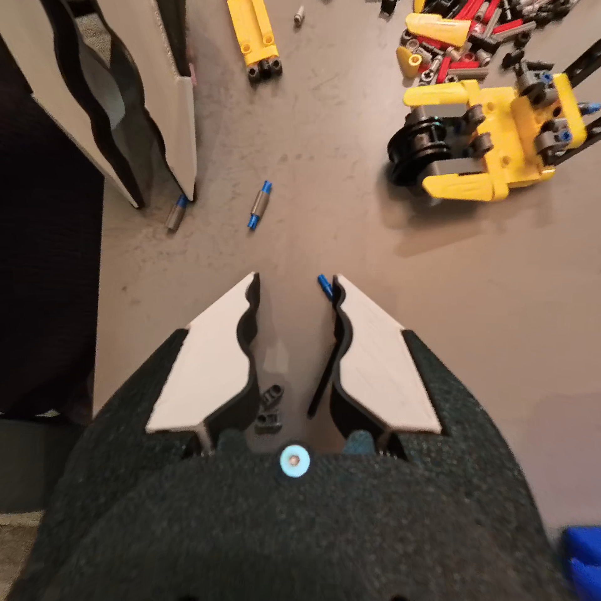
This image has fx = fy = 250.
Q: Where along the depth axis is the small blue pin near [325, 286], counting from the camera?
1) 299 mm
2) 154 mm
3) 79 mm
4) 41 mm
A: 2
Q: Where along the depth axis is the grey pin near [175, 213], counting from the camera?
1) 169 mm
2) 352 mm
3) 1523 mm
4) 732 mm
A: 1
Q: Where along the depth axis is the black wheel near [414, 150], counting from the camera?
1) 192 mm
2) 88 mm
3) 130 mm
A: 3
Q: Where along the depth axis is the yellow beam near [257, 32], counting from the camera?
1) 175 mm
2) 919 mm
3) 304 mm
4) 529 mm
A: 1
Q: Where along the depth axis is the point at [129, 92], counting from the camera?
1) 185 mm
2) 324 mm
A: 1
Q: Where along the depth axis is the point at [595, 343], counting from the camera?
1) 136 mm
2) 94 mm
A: 1
